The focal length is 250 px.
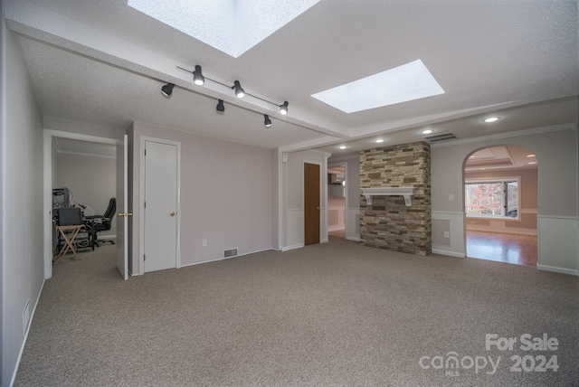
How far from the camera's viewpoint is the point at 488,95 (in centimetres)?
264

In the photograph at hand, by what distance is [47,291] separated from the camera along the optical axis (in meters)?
3.05

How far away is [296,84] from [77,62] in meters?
1.90

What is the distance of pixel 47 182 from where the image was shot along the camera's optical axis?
140 inches

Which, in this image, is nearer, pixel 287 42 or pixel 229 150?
pixel 287 42

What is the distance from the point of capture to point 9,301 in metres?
1.57

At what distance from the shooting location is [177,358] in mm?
1785

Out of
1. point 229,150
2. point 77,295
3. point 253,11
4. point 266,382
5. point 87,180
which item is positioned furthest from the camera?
point 87,180

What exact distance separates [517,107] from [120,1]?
4.10 metres

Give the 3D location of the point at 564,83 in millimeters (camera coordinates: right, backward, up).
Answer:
(2604, -2332, 1039)

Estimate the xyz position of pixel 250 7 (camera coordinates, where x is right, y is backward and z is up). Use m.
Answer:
(-0.30, -1.88, 1.41)

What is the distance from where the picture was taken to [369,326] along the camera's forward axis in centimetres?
221

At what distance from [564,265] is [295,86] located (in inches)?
196

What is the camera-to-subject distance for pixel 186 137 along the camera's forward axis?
4.19 meters

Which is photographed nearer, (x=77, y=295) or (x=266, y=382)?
(x=266, y=382)

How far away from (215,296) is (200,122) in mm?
2426

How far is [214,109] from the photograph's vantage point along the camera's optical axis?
316 cm

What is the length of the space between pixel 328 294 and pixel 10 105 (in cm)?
322

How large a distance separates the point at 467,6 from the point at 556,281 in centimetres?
405

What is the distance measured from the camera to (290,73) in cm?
227

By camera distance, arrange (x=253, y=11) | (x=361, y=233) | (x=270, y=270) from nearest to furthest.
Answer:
1. (x=253, y=11)
2. (x=270, y=270)
3. (x=361, y=233)

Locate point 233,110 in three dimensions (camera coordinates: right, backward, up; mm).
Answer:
(-721, -3195, 1072)

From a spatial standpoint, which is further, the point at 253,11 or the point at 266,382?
the point at 253,11
